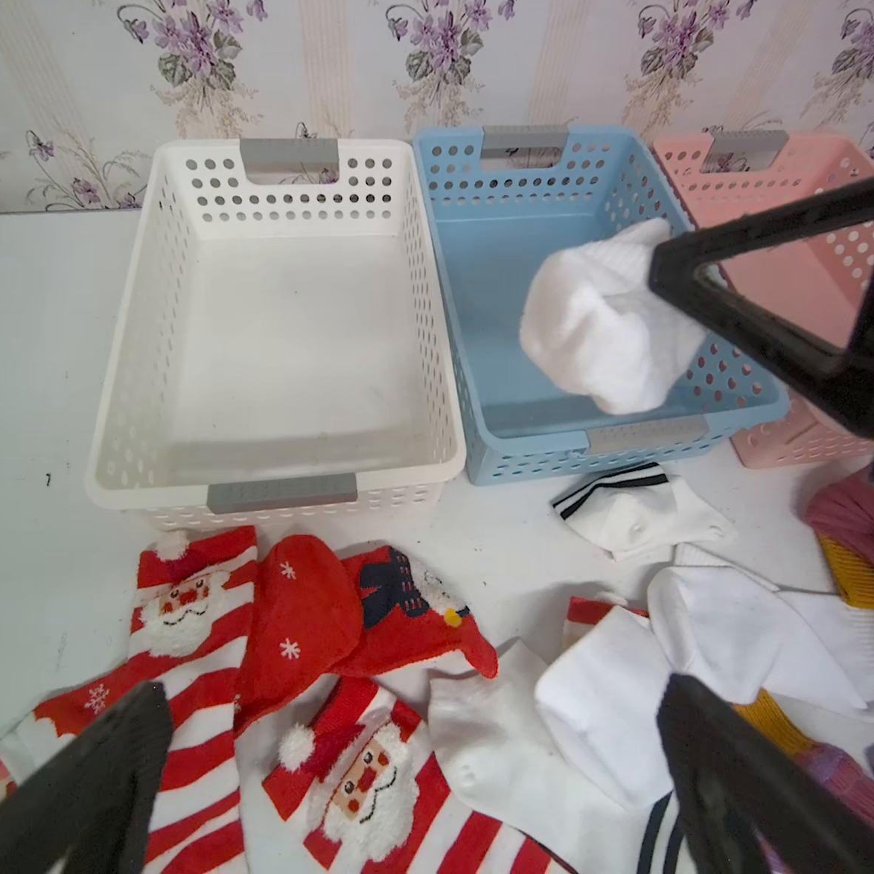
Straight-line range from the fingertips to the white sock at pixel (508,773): 228 mm.
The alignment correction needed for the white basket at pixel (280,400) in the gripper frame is 107 mm to the left and 75 mm down.
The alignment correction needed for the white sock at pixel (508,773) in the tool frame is 50 mm to the right and 198 mm down.
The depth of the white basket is 391 mm.
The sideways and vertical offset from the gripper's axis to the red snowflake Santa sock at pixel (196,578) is 138 mm to the left and 135 mm down.
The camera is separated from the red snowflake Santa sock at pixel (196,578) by 313 mm.
